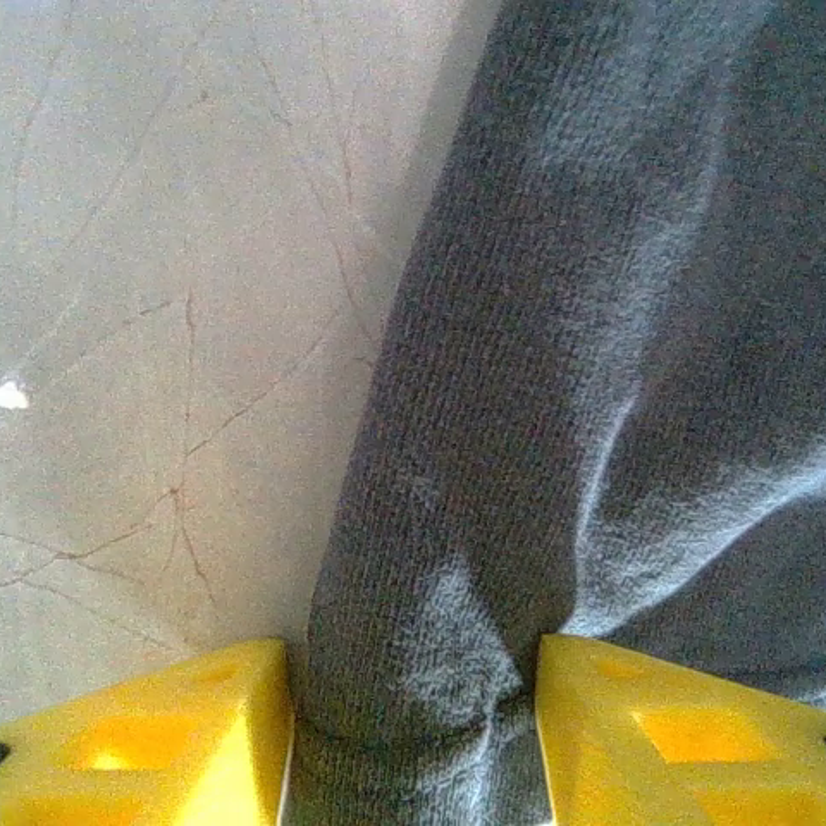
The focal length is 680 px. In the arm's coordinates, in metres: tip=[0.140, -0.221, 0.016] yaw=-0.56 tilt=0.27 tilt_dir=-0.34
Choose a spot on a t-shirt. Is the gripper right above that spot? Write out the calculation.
T-shirt: pixel (644, 345)
Where the gripper would land: (414, 670)
Gap right in the image ≈ 0.028 m
Gap up in the image ≈ 0.044 m
Image right, in the arm's axes = (cos(yaw), sin(yaw)) = (cos(-0.56), sin(-0.56)) = (0.847, -0.531)
Image up, in the arm's axes = (-sin(yaw), cos(yaw)) = (0.531, 0.847)
Move = gap right × image right + gap up × image up = 0.028 × (0.847, -0.531) + 0.044 × (0.531, 0.847) = (0.047, 0.022) m
New position = tip + move = (0.140, -0.221) + (0.047, 0.022) = (0.187, -0.199) m
Distance to move = √(0.047² + 0.022²) = 0.052 m
Lined up (within 0.02 m)? 0.052 ≥ 0.02, so no
